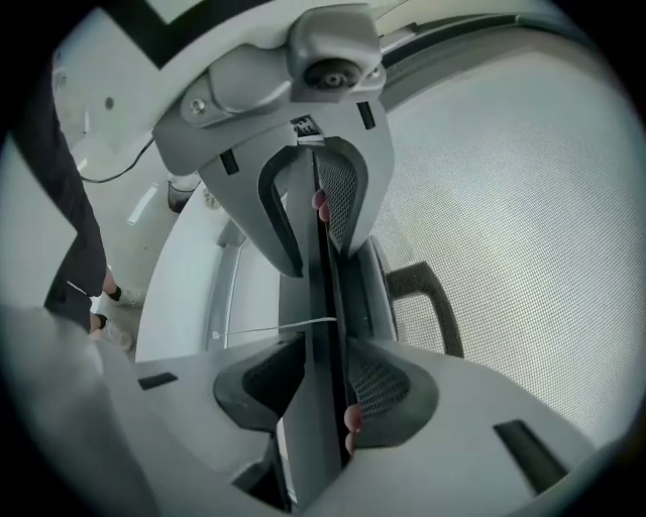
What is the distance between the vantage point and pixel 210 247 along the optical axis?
2.153ft

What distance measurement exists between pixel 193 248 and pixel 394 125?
0.89 m

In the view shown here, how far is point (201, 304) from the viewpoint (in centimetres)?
55.3

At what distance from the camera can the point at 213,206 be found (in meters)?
0.72

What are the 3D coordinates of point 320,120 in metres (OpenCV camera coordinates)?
(-0.003, -0.062, 0.054)

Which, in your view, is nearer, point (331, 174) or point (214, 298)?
point (331, 174)

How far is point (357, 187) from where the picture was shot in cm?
8.2

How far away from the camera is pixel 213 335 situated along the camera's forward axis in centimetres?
52.7

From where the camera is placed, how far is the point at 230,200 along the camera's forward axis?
2.43 inches

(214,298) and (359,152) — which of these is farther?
(214,298)

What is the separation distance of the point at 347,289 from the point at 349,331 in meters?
0.03

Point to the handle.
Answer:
(433, 302)

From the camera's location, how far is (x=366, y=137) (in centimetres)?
6.3

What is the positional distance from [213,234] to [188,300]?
348mm

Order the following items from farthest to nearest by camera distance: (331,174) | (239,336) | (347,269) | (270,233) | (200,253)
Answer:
(200,253) > (239,336) > (347,269) > (331,174) > (270,233)

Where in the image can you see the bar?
[317,294]

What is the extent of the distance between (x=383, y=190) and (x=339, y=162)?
3.2cm

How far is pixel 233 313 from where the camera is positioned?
58.5 centimetres

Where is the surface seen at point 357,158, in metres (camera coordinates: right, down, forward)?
(0.016, -0.053, 0.070)
